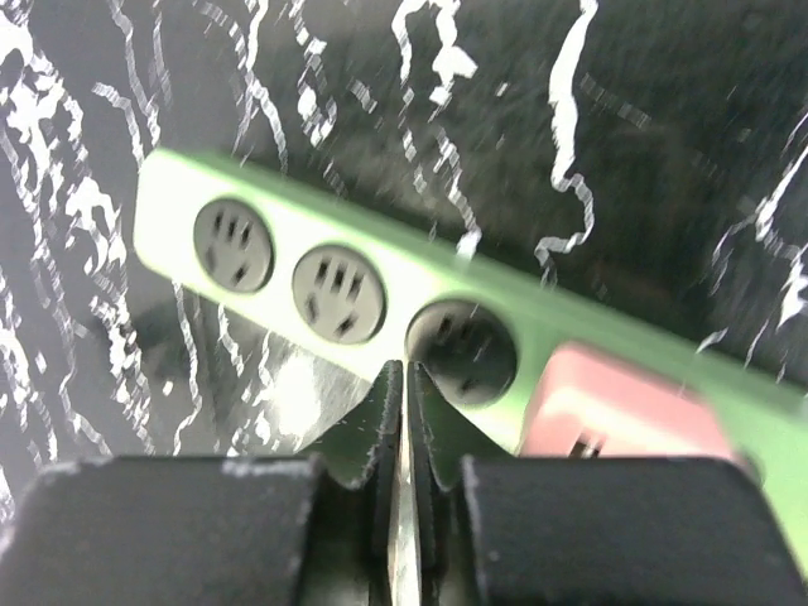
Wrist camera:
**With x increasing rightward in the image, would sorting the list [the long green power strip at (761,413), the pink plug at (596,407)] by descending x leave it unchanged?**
yes

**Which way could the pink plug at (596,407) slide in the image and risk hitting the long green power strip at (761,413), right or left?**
right

